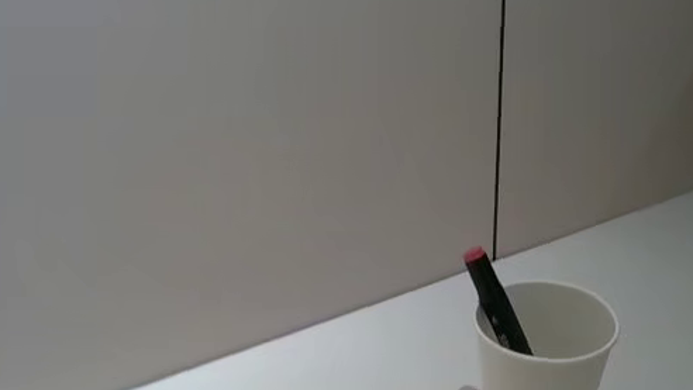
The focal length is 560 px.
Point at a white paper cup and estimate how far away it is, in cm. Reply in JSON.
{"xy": [547, 387], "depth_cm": 32.0}
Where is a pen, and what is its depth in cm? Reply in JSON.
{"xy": [497, 309], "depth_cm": 35.4}
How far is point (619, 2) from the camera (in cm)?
55.0
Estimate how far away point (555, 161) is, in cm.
60.9
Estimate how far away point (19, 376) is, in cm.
43.5
